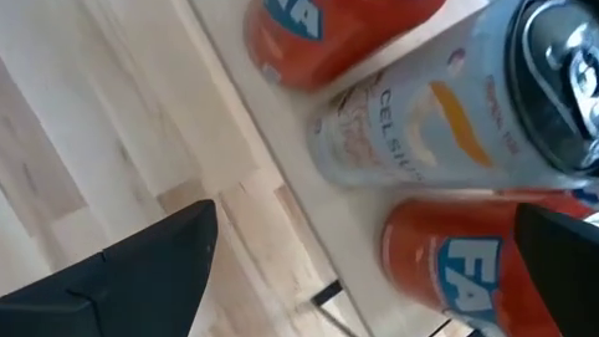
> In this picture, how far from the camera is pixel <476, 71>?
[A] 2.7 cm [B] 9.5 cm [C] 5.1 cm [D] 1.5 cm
B
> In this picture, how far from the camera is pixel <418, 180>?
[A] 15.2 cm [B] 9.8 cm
A
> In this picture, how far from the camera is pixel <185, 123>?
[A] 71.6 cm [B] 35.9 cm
B
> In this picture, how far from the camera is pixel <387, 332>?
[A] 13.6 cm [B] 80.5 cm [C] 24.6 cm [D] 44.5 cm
C
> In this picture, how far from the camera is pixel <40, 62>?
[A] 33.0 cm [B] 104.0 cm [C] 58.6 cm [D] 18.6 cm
A
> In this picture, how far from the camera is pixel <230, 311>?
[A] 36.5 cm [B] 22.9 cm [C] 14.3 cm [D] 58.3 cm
A
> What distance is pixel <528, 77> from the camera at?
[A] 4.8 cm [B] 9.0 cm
B
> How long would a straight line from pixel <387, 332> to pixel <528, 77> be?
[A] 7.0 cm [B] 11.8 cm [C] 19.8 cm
C
